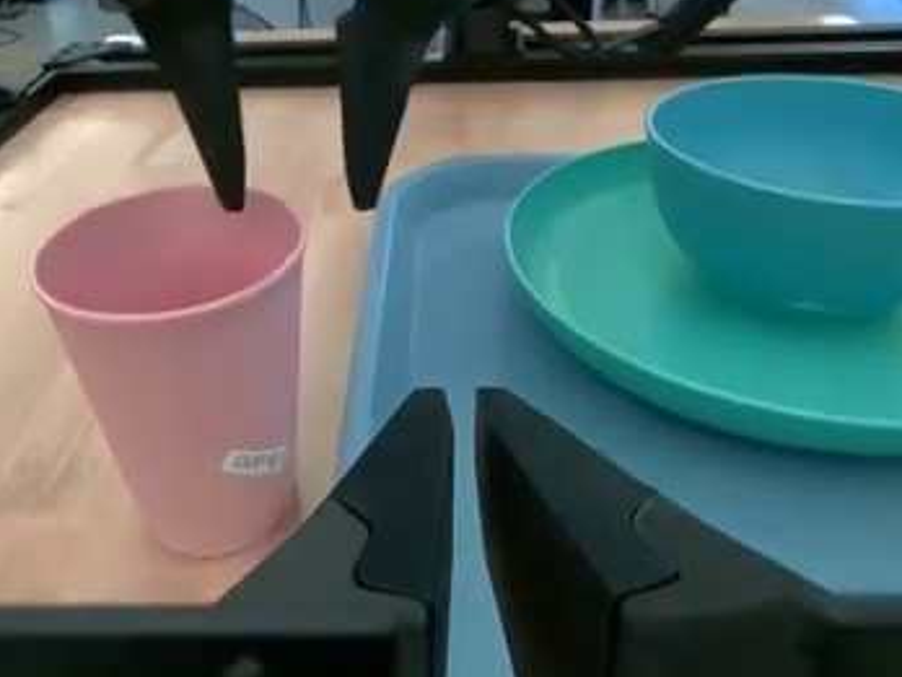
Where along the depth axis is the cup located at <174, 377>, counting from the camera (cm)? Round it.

Roughly 23 centimeters from the viewpoint.

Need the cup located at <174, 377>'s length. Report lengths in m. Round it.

Probably 0.12 meters.

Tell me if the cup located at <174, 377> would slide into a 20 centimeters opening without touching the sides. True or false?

True.

